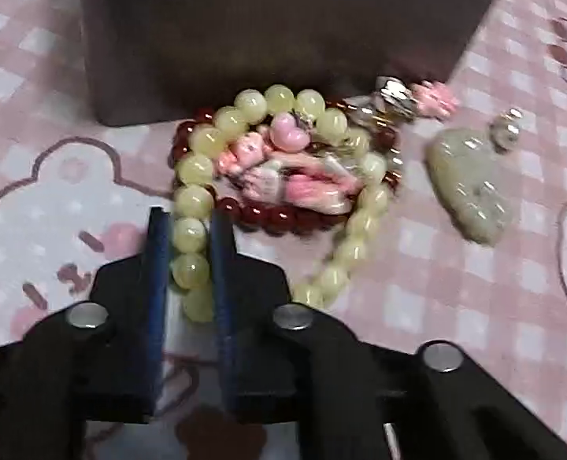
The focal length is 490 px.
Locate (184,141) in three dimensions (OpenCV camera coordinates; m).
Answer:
(-0.029, -0.026, 0.139)

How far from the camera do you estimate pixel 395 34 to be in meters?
0.146

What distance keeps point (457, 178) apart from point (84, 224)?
0.391 feet

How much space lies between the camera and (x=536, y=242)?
16.1 cm

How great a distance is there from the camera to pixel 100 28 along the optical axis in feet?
0.350

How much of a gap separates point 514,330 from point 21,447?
5.52 inches

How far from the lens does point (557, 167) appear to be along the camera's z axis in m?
0.181

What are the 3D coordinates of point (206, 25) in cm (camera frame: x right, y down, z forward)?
(-1.9, -5.3, 11.7)

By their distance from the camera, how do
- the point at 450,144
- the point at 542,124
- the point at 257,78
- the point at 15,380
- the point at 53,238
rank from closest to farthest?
the point at 15,380
the point at 53,238
the point at 257,78
the point at 450,144
the point at 542,124

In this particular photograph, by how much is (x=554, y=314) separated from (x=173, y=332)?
0.408 ft

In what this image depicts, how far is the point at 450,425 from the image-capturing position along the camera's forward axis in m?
0.065

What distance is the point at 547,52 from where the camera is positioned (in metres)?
0.219

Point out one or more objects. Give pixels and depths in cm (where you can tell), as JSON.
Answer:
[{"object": "dark red bead bracelet", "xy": [266, 217]}, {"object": "jade pendant", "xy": [471, 184], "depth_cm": 15.9}, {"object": "dark grey open box", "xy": [282, 11], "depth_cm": 12.1}, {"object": "pale yellow bead bracelet", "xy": [266, 105]}]

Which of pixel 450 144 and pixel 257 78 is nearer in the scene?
pixel 257 78

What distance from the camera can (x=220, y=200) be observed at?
0.434 ft

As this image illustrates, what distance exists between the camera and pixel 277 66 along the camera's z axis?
14.1 cm

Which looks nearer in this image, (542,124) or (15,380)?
(15,380)

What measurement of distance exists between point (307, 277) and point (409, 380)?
60mm
